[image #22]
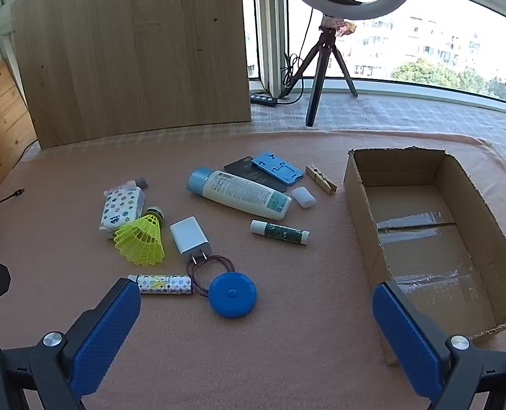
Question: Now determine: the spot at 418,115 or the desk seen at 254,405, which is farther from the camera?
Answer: Farther: the spot at 418,115

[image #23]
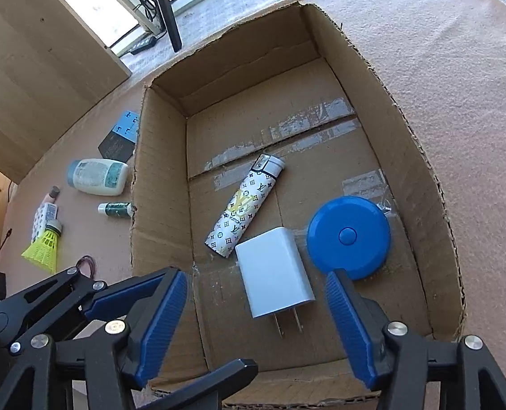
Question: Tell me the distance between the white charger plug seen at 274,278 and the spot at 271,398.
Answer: It's about 0.067 meters.

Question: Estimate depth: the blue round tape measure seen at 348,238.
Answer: Somewhere near 0.149 meters.

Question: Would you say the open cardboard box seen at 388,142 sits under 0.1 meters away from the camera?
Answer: no

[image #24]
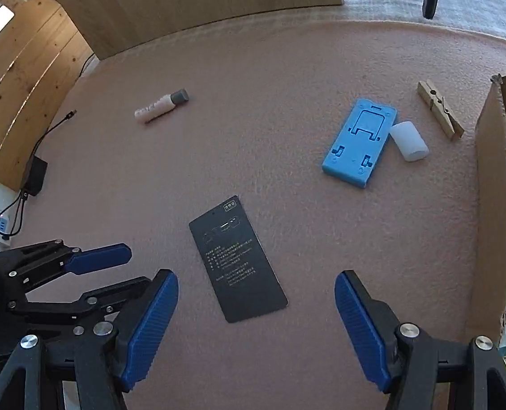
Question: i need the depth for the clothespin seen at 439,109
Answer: Roughly 0.172 meters from the viewpoint.

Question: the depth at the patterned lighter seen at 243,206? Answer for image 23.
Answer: Somewhere near 0.197 meters.

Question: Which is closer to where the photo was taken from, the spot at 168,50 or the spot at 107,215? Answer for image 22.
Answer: The spot at 107,215 is the nearer one.

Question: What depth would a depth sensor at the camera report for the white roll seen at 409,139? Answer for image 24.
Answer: Its depth is about 0.176 meters.

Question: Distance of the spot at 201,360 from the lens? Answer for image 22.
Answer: Roughly 0.238 meters.

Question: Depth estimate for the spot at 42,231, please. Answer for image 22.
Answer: About 0.365 meters from the camera.

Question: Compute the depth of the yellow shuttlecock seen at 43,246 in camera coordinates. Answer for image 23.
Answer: Maybe 0.309 meters.

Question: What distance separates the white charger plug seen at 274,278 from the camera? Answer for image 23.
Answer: I'd say 0.151 meters.

